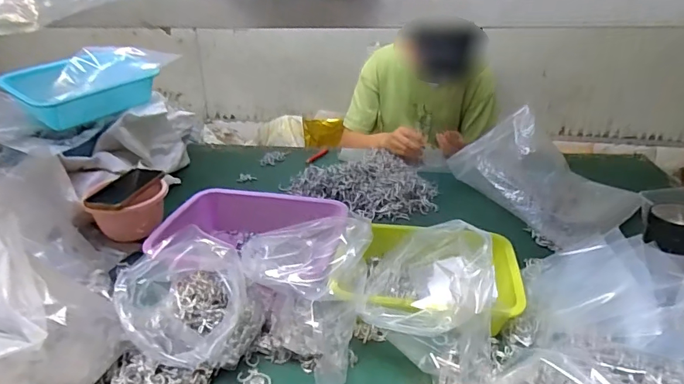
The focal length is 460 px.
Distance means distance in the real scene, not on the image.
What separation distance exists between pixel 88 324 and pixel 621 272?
701 millimetres

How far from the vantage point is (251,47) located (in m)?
2.014

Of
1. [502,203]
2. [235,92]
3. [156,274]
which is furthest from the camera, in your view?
[235,92]

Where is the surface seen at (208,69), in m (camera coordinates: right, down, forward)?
(-0.615, -0.561, 2.099)

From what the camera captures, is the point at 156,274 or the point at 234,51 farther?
the point at 234,51

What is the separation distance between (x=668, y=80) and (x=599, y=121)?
29.1cm

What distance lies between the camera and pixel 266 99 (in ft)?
6.967

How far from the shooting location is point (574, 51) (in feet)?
6.141

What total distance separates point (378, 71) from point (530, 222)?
0.637 m

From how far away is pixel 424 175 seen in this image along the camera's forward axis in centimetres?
108.4

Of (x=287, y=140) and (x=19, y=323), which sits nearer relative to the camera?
(x=19, y=323)

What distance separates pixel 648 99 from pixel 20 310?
2277mm

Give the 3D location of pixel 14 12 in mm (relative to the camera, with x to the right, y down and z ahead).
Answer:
(-283, -156, 396)

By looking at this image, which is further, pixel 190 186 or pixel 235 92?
pixel 235 92

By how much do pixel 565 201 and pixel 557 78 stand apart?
1.204m

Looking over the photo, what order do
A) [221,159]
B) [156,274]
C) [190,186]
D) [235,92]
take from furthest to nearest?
[235,92] → [221,159] → [190,186] → [156,274]

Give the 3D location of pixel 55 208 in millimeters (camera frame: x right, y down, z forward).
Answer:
(-465, 26, 743)

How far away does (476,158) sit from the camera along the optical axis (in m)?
0.969

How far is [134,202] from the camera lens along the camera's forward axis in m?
0.830

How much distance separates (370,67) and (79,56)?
71.9 cm

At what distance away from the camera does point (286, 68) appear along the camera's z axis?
202.7cm

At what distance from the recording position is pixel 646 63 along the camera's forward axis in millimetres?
1859

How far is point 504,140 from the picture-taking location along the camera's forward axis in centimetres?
96.3
